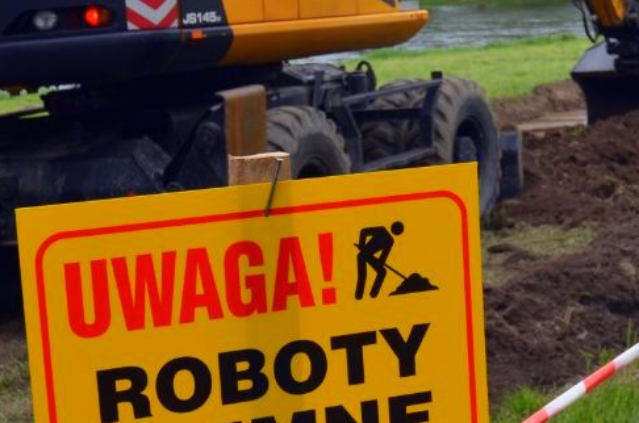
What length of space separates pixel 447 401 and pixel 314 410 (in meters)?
0.28

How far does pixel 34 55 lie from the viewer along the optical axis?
23.8ft

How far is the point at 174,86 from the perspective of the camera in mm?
8418

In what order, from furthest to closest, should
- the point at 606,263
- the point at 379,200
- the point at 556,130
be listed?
the point at 556,130
the point at 606,263
the point at 379,200

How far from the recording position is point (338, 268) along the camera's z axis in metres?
2.72

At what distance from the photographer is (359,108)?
389 inches

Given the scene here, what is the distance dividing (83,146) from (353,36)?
179 cm

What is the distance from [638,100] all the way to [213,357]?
11.2 m

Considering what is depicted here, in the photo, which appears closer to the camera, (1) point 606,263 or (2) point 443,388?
(2) point 443,388

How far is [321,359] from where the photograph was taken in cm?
274

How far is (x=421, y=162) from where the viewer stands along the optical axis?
986cm

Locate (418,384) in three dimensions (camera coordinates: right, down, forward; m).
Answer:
(0.19, 0.32, 2.83)

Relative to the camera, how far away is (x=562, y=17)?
51.1 m

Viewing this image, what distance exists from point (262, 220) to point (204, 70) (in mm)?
5723

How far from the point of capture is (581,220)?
1033 cm

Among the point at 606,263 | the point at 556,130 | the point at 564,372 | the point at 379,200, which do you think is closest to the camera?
the point at 379,200

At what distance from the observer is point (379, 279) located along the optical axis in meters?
2.77

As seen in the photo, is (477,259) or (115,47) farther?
(115,47)

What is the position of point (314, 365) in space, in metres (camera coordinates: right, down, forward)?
(-0.01, 0.28, 2.74)

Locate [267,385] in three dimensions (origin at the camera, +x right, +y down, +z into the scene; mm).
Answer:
(-91, 310, 2707)

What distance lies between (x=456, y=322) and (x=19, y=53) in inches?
189

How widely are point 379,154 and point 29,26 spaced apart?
3299 mm
